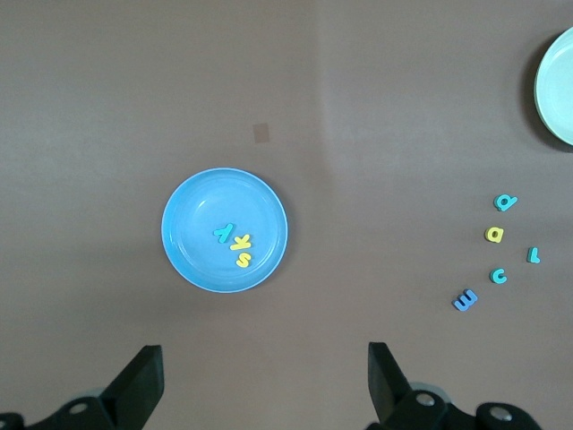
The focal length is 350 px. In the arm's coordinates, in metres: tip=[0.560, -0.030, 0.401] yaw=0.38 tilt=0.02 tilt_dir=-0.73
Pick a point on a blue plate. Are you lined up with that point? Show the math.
Blue plate: pixel (221, 205)
Spot straight below the gripper: (280, 231)
Error right in the image ≈ -0.094 m
Error up in the image ≈ 0.043 m
Image right, in the arm's axes = (cos(yaw), sin(yaw)) = (cos(0.38), sin(0.38)) = (0.929, 0.371)
Image up, in the arm's axes = (-sin(yaw), cos(yaw)) = (-0.371, 0.929)
Move = error right × image right + error up × image up = -0.094 × (0.929, 0.371) + 0.043 × (-0.371, 0.929) = (-0.103, 0.005) m
Goal = tip + move = (0.560, -0.030) + (-0.103, 0.005) = (0.457, -0.025) m
Distance to move = √((-0.103)² + 0.005²) = 0.103 m
Lined up (within 0.02 m)? 0.103 ≥ 0.02, so no
